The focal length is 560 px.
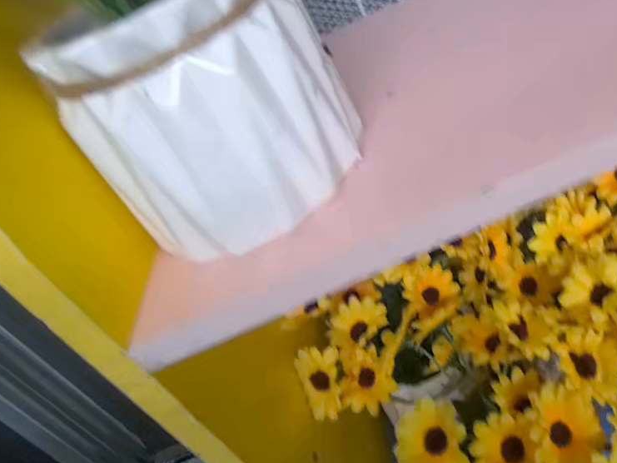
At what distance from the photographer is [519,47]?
222 millimetres

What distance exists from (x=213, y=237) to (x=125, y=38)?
66mm

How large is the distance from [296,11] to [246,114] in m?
0.04

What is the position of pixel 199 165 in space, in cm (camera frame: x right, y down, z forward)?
(-3.2, -2.0, 19.2)

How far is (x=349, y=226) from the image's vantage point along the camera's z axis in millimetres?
193

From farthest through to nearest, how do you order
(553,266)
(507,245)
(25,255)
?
1. (507,245)
2. (553,266)
3. (25,255)

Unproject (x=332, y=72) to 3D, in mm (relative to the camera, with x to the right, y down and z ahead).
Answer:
(11, -57, 215)

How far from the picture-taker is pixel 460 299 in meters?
0.30

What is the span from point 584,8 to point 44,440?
69.6 centimetres

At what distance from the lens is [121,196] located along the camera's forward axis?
0.705ft

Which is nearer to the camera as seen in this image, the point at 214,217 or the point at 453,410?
the point at 214,217

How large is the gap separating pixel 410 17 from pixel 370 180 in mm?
137

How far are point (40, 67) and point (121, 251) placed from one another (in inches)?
2.48

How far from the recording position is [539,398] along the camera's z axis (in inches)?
9.31

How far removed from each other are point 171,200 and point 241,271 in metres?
0.03

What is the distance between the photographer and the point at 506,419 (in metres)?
0.24

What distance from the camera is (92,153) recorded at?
203 mm

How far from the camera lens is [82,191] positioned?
0.21 meters

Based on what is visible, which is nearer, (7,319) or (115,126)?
(115,126)

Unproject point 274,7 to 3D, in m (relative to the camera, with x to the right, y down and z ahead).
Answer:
(-0.009, -0.069, 0.189)

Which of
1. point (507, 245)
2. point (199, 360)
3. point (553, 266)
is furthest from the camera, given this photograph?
point (507, 245)

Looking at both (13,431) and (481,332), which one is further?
(13,431)

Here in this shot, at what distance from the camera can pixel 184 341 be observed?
0.673 feet
